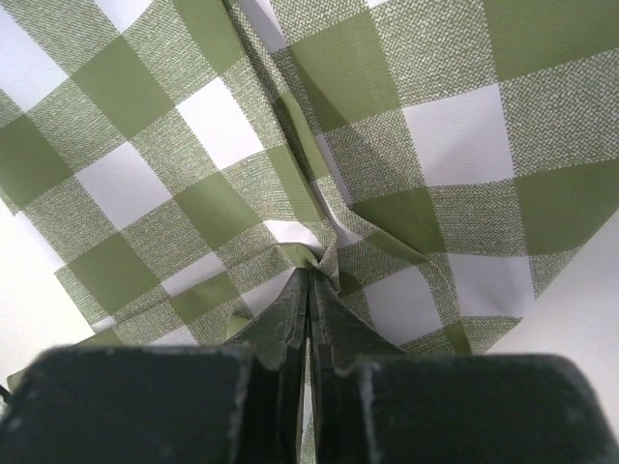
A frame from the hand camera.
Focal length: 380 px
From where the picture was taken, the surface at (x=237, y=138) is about 13.4 centimetres away.
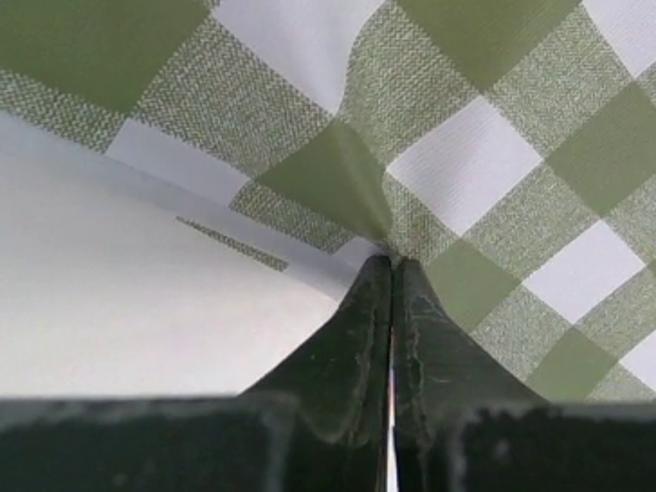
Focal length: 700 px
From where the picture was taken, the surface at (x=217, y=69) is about 11.8 centimetres away.
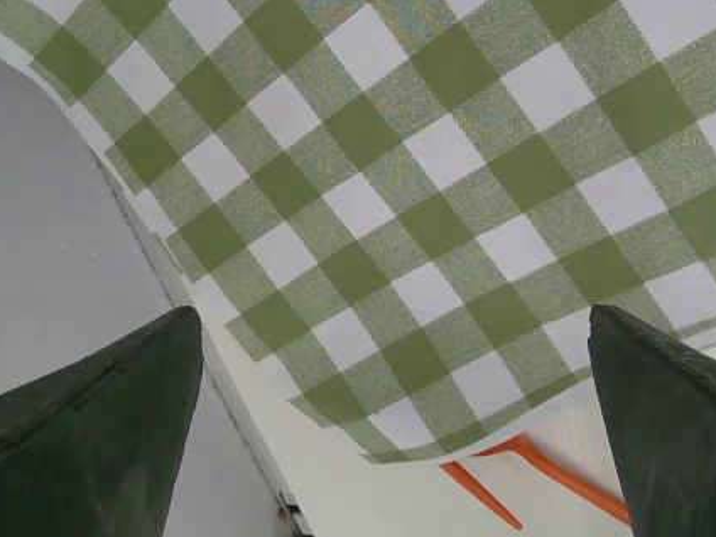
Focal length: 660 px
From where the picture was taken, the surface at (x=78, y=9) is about 29.2 centimetres away.
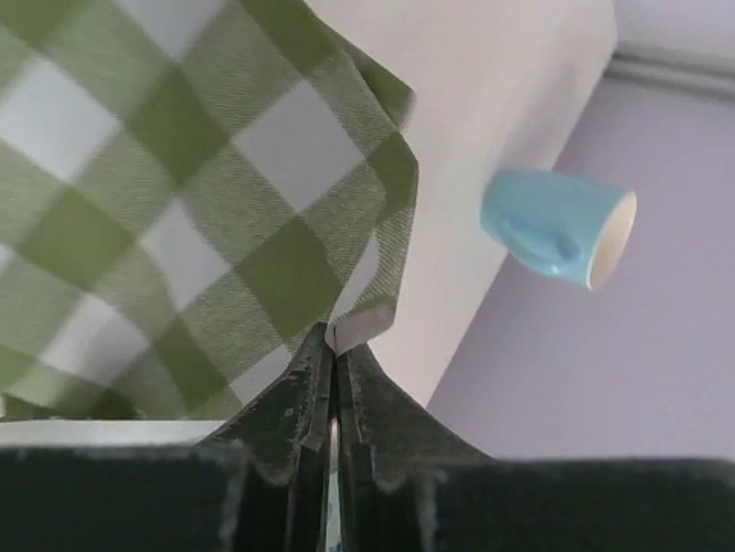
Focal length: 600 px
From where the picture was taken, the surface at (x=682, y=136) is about 61.3 centimetres away.
